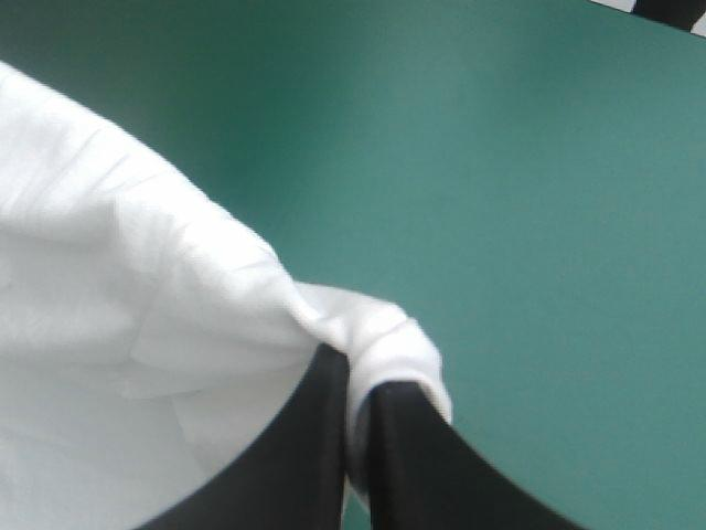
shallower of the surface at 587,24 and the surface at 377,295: the surface at 377,295
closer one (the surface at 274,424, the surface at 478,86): the surface at 274,424
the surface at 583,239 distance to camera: 41 cm
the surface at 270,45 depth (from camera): 47 cm
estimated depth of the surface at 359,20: 48 cm
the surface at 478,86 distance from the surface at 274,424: 42 cm
